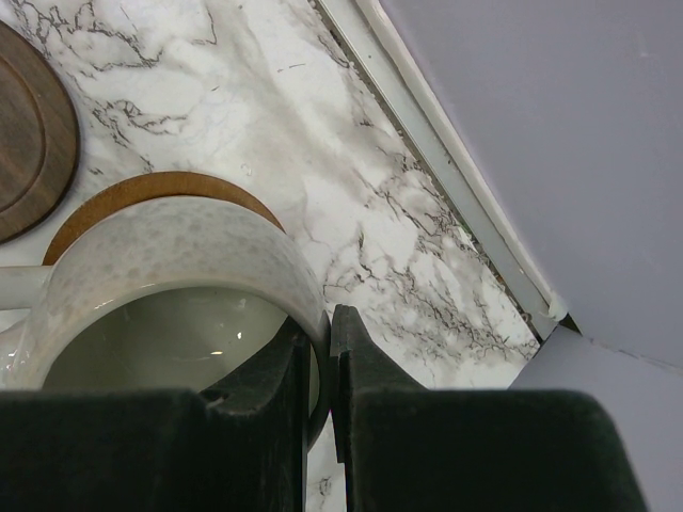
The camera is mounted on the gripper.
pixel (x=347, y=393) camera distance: 7.3 cm
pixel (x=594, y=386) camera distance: 33.3 cm
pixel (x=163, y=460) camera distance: 3.1 cm
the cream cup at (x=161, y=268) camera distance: 9.9 cm
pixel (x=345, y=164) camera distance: 22.4 cm
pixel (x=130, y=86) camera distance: 17.2 cm
